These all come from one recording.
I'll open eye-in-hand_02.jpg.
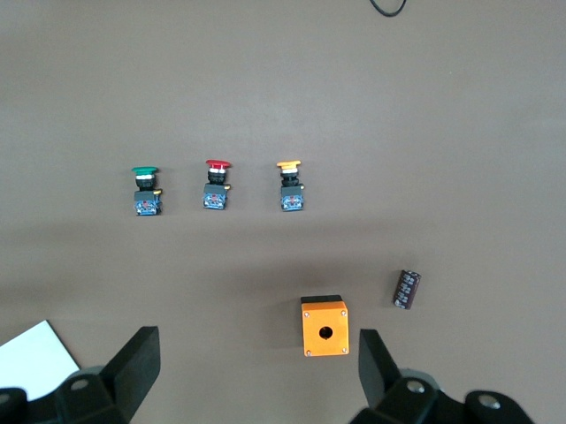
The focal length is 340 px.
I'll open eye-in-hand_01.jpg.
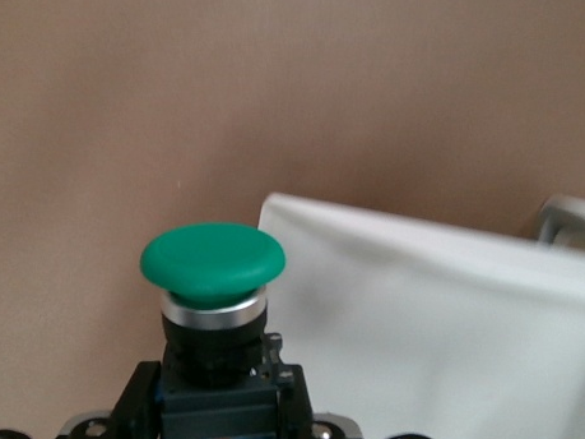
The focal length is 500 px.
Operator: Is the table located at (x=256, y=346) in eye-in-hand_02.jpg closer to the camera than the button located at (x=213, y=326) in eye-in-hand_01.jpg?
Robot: no
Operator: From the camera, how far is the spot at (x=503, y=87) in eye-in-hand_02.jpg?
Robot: approx. 55.8 cm
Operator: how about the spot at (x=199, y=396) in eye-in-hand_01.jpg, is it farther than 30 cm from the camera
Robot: no
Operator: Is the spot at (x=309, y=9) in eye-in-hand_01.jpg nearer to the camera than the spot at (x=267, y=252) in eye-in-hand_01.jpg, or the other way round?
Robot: the spot at (x=267, y=252) in eye-in-hand_01.jpg
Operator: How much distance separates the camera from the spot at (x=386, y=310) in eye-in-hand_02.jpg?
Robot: approx. 60.7 cm
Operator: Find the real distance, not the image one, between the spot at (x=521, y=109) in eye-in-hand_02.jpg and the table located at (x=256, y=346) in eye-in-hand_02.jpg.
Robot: approx. 60.9 cm
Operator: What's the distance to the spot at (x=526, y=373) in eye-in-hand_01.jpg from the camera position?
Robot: approx. 27.5 cm
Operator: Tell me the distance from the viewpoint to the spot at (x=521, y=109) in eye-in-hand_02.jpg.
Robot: approx. 56.2 cm
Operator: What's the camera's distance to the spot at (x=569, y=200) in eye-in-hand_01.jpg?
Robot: approx. 31.2 cm
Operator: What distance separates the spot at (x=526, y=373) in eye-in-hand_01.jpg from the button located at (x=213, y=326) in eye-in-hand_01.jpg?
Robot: approx. 21.6 cm
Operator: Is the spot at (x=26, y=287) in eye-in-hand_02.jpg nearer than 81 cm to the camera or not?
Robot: yes
